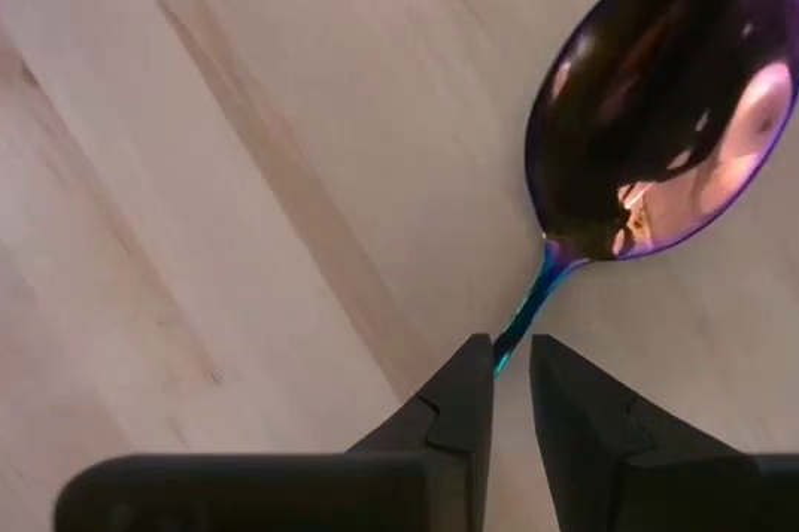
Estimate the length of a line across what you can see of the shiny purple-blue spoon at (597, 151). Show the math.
Real span ≈ 4.2 cm
Edge pixels: (529, 113), (716, 218)
Apparent span = sqrt((716 - 529)^2 + (218 - 113)^2) = 214 px
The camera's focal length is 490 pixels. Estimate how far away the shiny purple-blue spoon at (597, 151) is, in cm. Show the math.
Depth = focal length * real span / apparent span = 490 * 4.2 / 214 = 9.6 cm
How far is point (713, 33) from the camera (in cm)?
8.3
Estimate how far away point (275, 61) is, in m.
0.11
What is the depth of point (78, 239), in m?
0.14
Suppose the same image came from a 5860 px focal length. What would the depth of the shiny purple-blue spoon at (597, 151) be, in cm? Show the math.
Depth = focal length * real span / apparent span = 5860 * 4.2 / 214 = 115.0 cm
